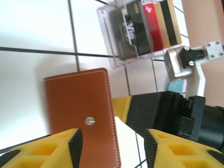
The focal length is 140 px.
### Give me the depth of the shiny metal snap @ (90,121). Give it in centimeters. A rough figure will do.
~14 centimetres.

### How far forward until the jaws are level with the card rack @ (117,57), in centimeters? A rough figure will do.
~17 centimetres.

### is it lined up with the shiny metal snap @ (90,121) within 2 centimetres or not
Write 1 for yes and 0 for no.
0

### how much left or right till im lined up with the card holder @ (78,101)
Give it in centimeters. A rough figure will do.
Left 4 centimetres.

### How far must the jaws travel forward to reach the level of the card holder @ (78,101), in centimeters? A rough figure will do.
~5 centimetres.

